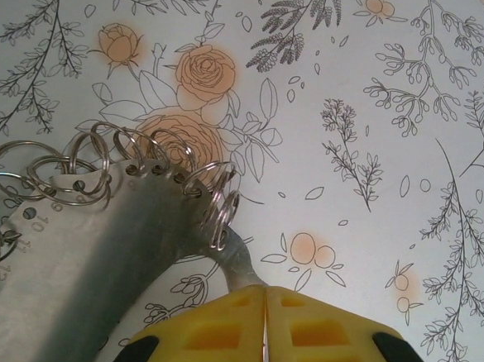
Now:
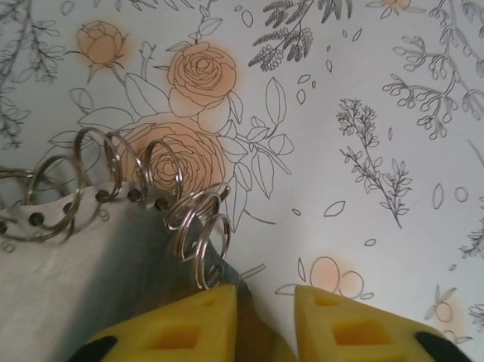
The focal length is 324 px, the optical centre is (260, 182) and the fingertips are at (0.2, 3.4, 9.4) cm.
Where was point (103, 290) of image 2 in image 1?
[132, 244]
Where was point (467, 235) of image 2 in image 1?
[427, 220]
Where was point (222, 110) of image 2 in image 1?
[221, 105]
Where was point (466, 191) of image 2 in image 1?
[430, 182]
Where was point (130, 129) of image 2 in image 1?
[143, 119]
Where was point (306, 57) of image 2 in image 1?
[297, 60]
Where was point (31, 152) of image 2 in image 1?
[60, 137]
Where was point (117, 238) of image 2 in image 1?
[143, 204]
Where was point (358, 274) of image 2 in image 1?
[331, 248]
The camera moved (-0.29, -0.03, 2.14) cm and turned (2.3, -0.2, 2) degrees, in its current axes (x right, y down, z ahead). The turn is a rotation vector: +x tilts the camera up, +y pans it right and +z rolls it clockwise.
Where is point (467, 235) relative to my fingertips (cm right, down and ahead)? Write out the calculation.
Same point in image 1: (427, 220)
Lens distortion: small
Corrected for the turn = (427, 220) rotated by (-2.3, 0.2, -2) degrees = (431, 227)
Disparity in x = 431 − 467 = -36 px
Pixels from centre = 431 − 260 = 171 px
Depth = (focal length × move right − pixels from centre × move ahead) / disparity = (324 × (-0.29) − 171 × 2.14) / (-36) = (-93.96 − 365.94) / (-36) = -459.9 / (-36) = 12.8 cm
Right of the camera ≈ 8.3 cm
Down from the camera ≈ 2.2 cm
From the fingertips = (right, down, depth) − fingertips = (8.3, 2.2, 12.8) − (0.2, 3.4, 9.4) = (8.1, -1.2, 3.4) cm
Between the fingers? no
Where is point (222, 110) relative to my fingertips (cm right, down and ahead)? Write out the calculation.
Same point in image 1: (221, 105)
Lens distortion: small
Corrected for the turn = (221, 105) rotated by (-2.3, 0.2, -2) degrees = (220, 120)
Disparity in y = 120 − 110 = 10 px
Pixels from centre = 120 − 182 = -62 px
Depth = (focal length × move down − pixels from centre × move ahead) / disparity = (324 × (-0.03) − (-62) × 2.14) / 10 = (-9.72 − (-132.68)) / 10 = 122.96 / 10 = 12.3 cm
Right of the camera = (x − centre x) × depth / focal length = (222 − 260) × 12.3 / 324 = -1.4 cm
Down from the camera = (y − centre y) × depth / focal length = (110 − 182) × 12.3 / 324 = -2.7 cm
From the fingertips = (right, down, depth) − fingertips = (-1.4, -2.7, 12.3) − (0.2, 3.4, 9.4) = (-1.6, -6.1, 2.9) cm
Between the fingers? no
